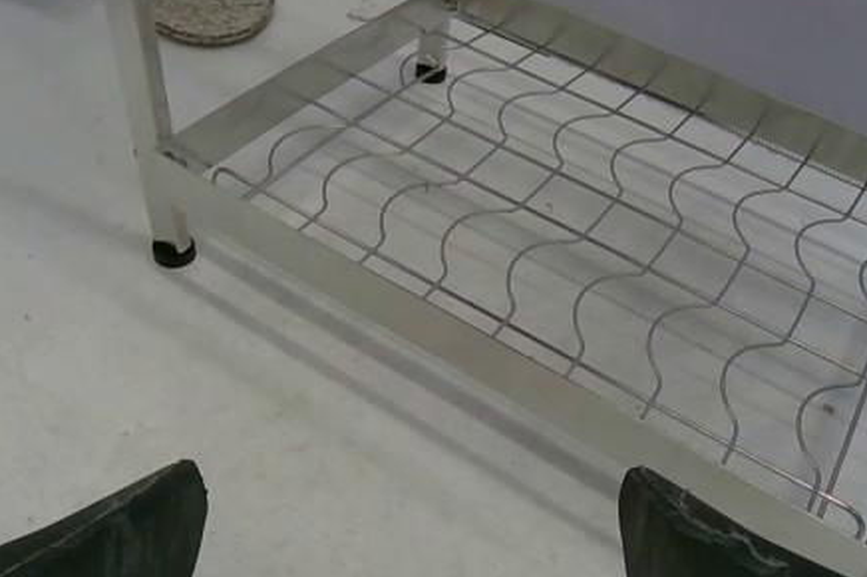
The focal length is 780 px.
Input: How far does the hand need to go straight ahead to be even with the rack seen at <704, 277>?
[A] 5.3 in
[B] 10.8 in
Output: B
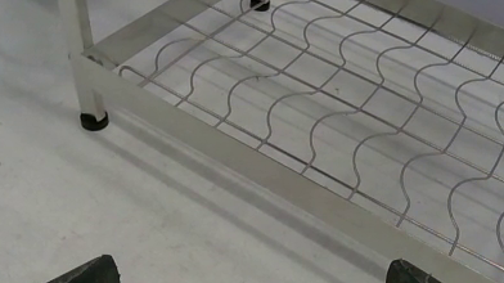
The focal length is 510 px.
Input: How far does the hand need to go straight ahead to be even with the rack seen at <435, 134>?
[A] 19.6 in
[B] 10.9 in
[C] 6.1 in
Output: B
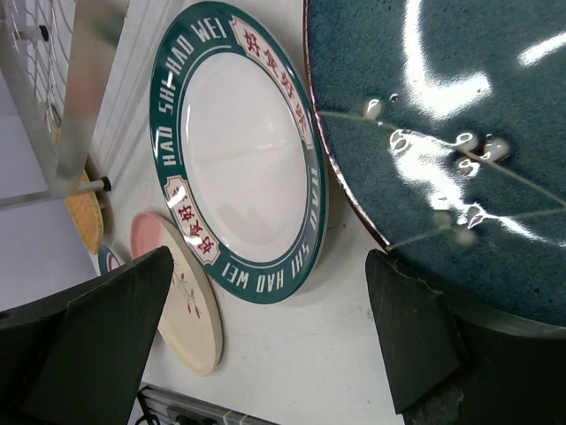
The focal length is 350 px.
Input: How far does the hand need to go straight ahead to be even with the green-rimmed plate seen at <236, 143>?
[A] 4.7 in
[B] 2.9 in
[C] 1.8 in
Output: A
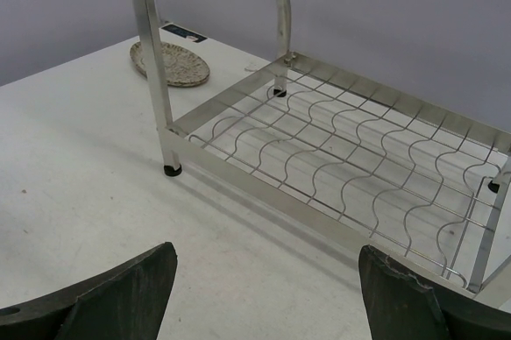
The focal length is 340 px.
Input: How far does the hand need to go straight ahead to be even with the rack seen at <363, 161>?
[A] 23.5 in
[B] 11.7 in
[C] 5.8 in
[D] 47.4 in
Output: B
